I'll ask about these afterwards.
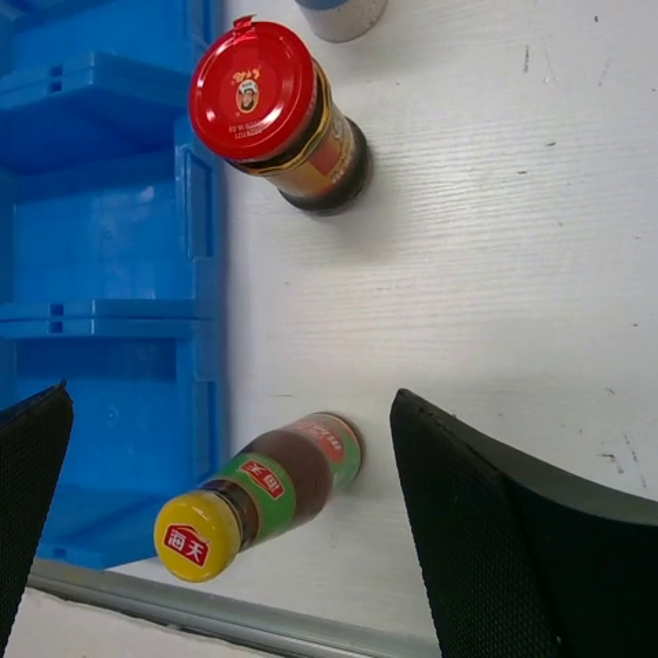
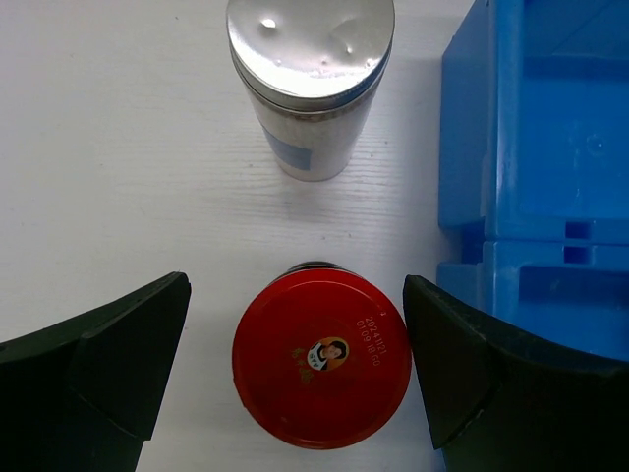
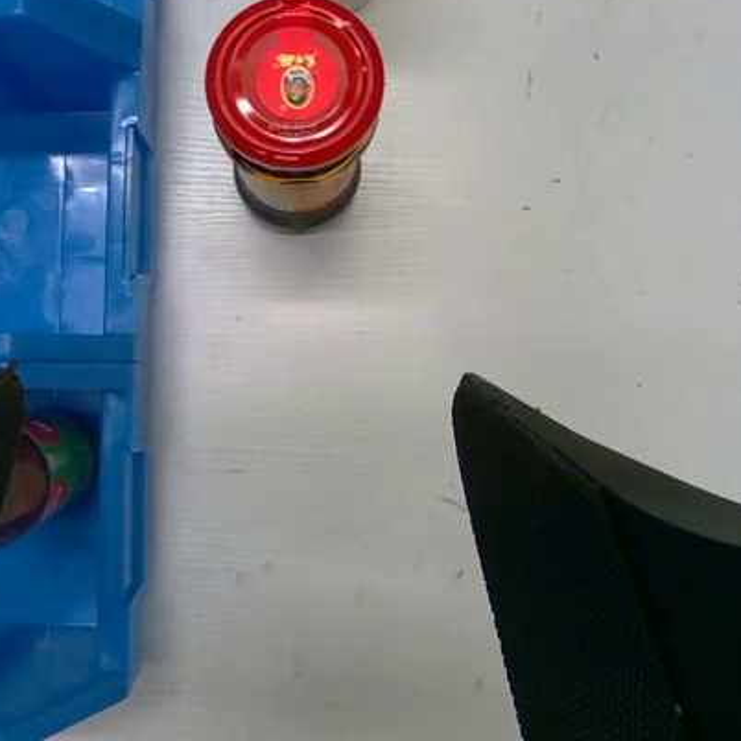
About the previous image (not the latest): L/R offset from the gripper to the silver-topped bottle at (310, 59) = Right by 6 mm
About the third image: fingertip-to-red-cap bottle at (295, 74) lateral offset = Right by 16 mm
